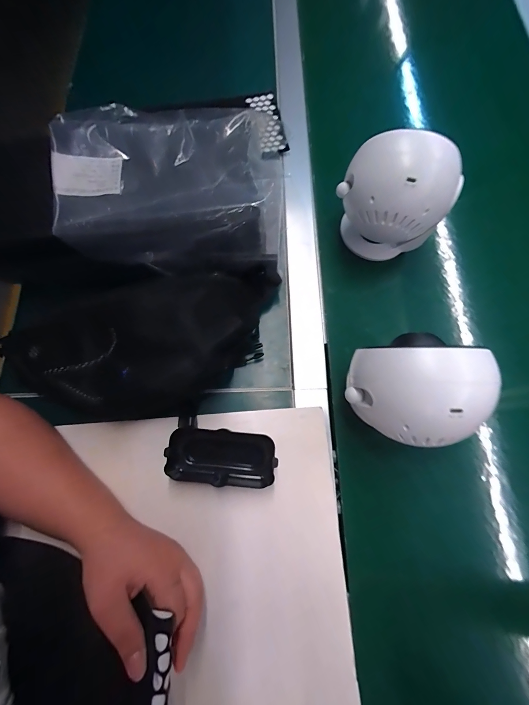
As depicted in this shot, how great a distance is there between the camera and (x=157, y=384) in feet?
1.040

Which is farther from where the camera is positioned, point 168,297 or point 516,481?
point 516,481

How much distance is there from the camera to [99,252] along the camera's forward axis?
0.993 ft

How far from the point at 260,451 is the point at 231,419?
0.051 m

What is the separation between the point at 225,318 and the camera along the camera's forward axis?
1.052 feet

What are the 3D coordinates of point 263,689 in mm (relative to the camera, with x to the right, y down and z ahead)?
(-1, 320, 266)

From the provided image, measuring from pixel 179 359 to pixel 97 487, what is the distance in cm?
14.9

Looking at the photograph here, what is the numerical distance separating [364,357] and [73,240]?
308mm

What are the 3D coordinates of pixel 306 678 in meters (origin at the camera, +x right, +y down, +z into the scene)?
(0.039, 0.309, 0.266)

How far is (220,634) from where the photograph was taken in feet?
0.890

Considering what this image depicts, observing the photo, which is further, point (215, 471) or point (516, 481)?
point (516, 481)

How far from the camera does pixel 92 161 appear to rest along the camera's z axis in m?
0.297

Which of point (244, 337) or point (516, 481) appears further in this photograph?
point (516, 481)

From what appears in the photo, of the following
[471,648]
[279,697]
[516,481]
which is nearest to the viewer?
[279,697]

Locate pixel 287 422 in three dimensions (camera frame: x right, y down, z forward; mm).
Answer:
(26, 80, 320)

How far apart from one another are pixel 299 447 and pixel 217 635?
0.631ft

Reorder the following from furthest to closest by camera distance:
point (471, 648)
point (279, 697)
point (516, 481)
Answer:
point (516, 481), point (471, 648), point (279, 697)

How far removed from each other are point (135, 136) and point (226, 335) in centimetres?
24.2

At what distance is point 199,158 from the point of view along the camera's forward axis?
0.999 feet

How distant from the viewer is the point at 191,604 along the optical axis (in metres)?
0.231

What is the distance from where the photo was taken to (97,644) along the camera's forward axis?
274 mm

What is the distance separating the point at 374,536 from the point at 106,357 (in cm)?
51.0

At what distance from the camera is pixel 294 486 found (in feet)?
1.008
